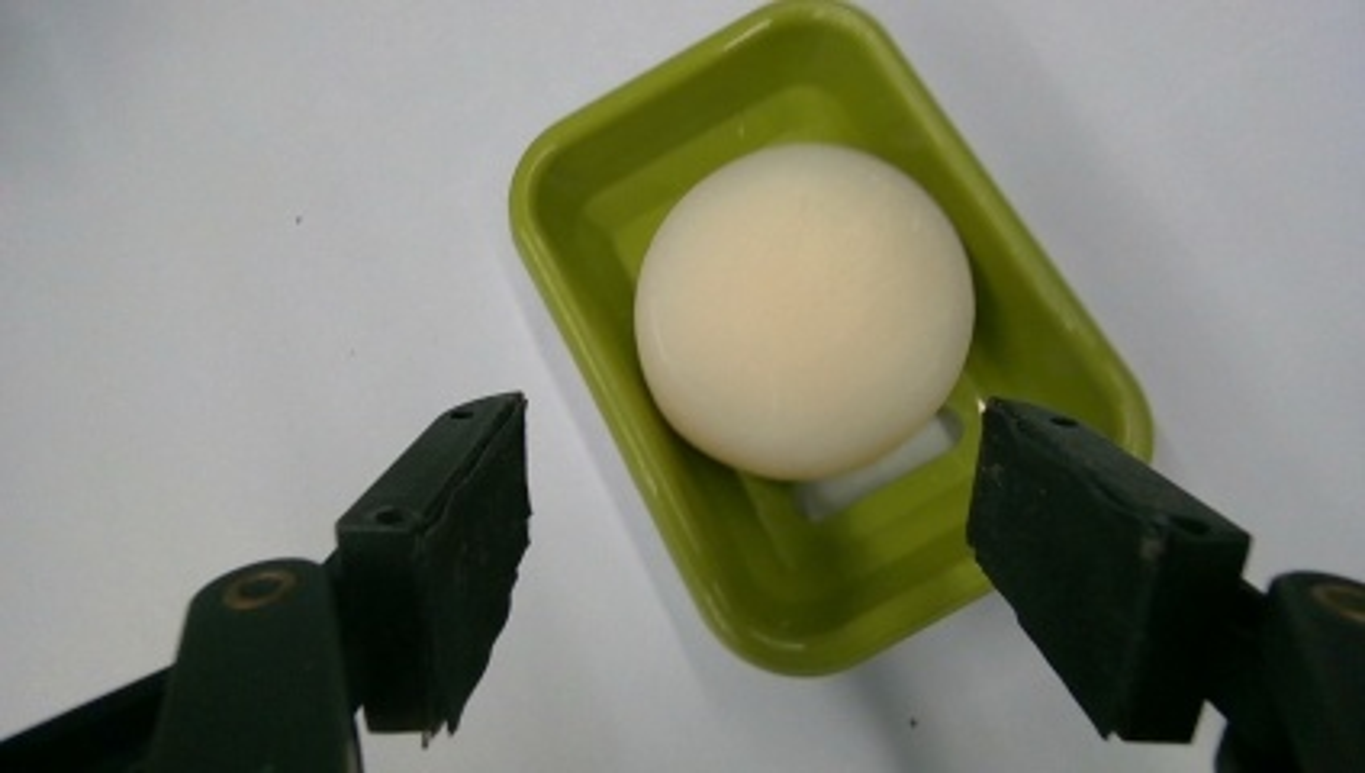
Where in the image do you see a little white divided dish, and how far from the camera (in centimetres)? not in view
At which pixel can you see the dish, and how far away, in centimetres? (645, 178), 17.1 cm
